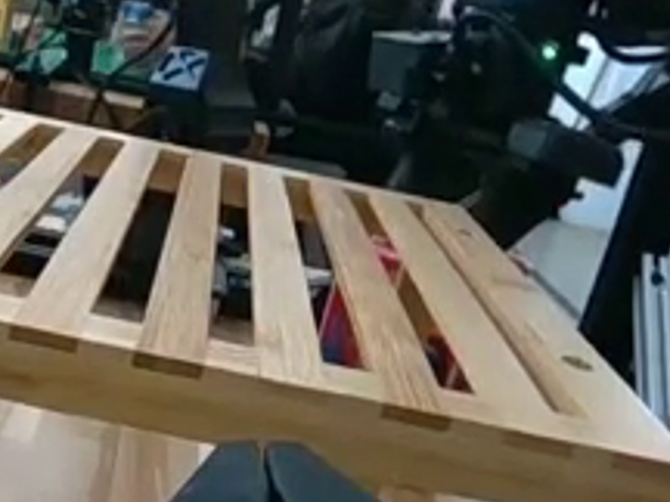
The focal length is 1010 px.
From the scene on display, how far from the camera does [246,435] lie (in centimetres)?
22.8

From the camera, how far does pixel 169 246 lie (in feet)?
1.007

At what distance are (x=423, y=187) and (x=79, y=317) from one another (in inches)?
17.32

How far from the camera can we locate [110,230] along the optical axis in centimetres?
30.4

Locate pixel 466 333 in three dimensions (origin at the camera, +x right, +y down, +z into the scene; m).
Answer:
(0.036, 0.024, 0.292)

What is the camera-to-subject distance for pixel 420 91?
61.7 centimetres

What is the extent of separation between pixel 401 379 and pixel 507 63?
391mm

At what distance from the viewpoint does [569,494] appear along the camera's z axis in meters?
0.240

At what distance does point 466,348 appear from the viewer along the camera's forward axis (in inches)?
11.00

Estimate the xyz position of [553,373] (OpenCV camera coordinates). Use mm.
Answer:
(57, 33, 278)

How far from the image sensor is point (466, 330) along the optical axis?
29.5 centimetres

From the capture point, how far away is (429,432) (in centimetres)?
23.0

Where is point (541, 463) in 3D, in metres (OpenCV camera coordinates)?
(0.046, 0.049, 0.237)

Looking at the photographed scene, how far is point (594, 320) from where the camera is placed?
33.01 inches
